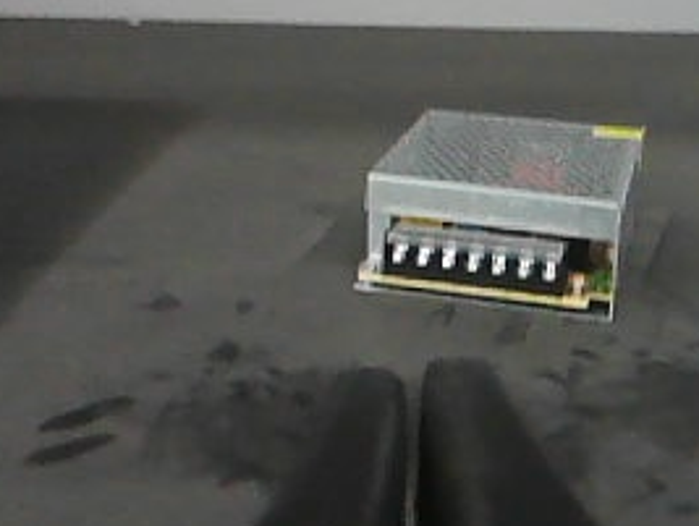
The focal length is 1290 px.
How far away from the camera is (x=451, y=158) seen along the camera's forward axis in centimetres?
51.2

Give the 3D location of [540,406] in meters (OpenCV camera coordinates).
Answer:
(0.059, 0.044, 0.406)

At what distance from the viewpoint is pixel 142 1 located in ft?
3.18

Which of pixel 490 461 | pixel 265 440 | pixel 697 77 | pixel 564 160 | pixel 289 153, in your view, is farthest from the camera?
pixel 697 77

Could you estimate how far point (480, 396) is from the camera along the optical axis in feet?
0.36

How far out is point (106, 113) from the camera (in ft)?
2.36

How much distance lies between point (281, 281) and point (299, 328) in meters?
0.04

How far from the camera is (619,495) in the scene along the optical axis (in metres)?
0.36

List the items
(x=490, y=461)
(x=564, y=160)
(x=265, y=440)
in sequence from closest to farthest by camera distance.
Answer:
(x=490, y=461), (x=265, y=440), (x=564, y=160)

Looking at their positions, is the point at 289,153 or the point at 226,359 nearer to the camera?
the point at 226,359

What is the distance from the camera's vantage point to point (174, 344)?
445mm

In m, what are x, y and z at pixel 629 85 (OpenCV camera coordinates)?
(0.177, -0.112, 0.801)

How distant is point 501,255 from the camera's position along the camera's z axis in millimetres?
474

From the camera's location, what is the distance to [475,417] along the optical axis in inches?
4.14

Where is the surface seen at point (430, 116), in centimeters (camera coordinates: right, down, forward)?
(3.6, -6.5, 57.3)

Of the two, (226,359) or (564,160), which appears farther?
(564,160)

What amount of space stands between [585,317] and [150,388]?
15.7 centimetres

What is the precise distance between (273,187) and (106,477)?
0.838 ft

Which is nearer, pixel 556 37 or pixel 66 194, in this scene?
pixel 66 194

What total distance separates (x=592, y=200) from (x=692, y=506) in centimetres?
14.4

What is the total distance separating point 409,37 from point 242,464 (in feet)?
1.97

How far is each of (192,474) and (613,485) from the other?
11.7 cm

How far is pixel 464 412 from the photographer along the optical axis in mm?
106
